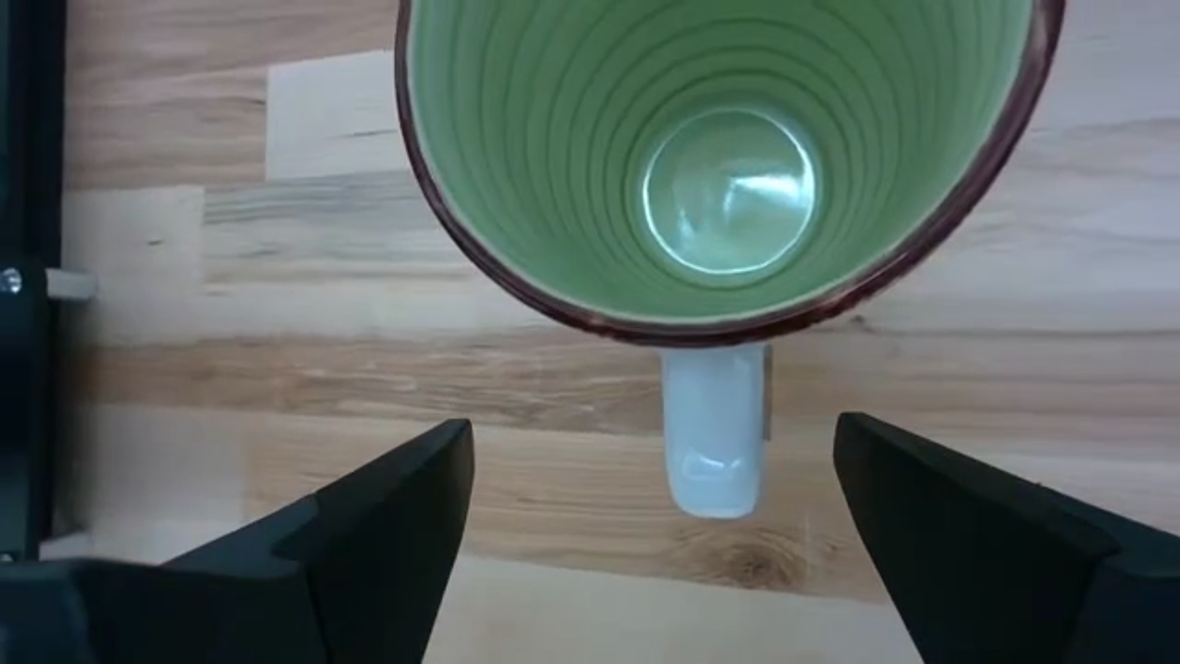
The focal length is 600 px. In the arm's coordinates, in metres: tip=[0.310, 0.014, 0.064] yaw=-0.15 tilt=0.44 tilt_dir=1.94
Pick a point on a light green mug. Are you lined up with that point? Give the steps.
Light green mug: at (718, 150)
Where the gripper would land: (685, 407)
Offset right in the picture ~ 0.010 m
Offset up in the picture ~ 0.073 m
Picture right, in the arm's axes = (cos(yaw), sin(yaw)) = (cos(-0.15), sin(-0.15)) = (0.989, -0.149)
Picture up, in the arm's axes = (-sin(yaw), cos(yaw)) = (0.149, 0.989)
Move = offset right * picture right + offset up * picture up = 0.010 * (0.989, -0.149) + 0.073 * (0.149, 0.989) = (0.021, 0.071) m
Goal = tip + move = (0.310, 0.014) + (0.021, 0.071) = (0.331, 0.085) m
Length of the move = sqrt(0.021**2 + 0.071**2) = 0.074 m
Lined up (within 0.02 m)? 0.074 >= 0.02, so no
